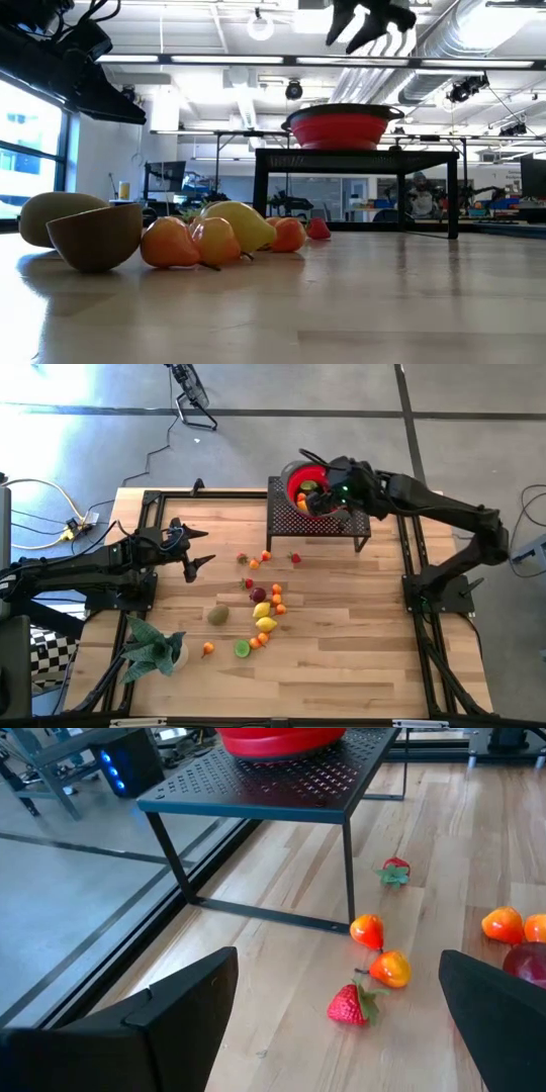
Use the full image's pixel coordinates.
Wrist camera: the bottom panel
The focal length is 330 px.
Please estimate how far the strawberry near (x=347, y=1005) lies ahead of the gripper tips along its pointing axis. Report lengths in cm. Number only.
11.8
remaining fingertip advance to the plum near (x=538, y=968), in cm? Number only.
11.4
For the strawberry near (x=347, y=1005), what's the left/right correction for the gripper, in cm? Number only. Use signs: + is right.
1.7
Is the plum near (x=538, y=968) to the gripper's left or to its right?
right
